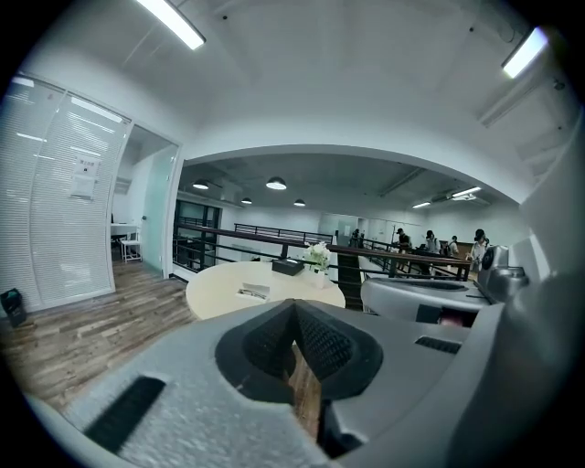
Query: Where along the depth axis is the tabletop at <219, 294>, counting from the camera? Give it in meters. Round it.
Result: 0.61 meters
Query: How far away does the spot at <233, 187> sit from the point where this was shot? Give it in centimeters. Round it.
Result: 492 centimeters
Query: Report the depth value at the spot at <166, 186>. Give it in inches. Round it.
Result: 65 inches
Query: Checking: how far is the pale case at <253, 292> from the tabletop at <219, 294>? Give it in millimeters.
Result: 173 millimeters
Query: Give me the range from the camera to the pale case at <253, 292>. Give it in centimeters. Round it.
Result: 68 centimeters
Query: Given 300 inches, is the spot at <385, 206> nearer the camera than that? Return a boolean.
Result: true
